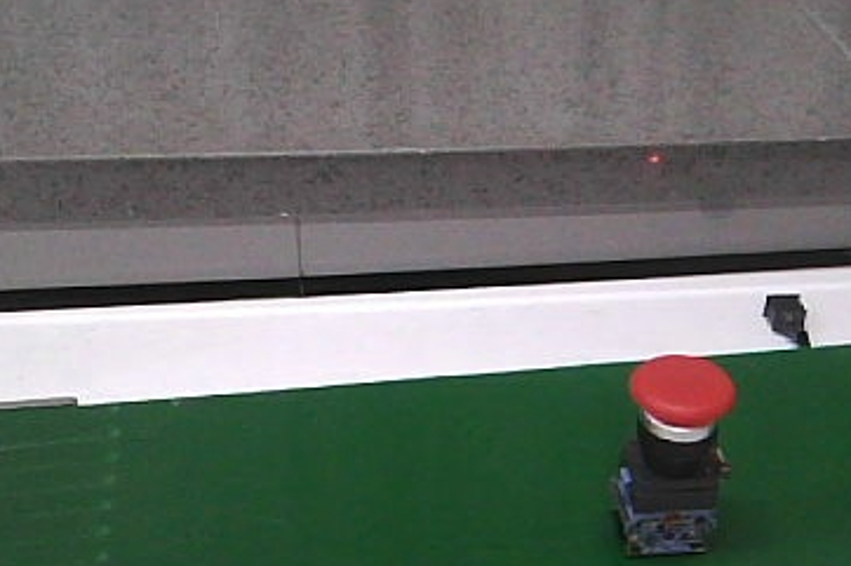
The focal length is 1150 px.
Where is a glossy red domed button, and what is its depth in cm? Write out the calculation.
Location: (680, 388)
Endpoints: (631, 391), (734, 391)
Apparent size = 734 - 631 = 103 px
Physical size: about 3.8 cm
Depth = focal length * physical size / apparent size = 1150 * 3.8 / 103 = 42.4 cm
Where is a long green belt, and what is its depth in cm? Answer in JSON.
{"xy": [43, 536], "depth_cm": 44.4}
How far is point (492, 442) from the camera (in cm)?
49.7
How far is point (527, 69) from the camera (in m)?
0.73
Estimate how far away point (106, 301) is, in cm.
68.6
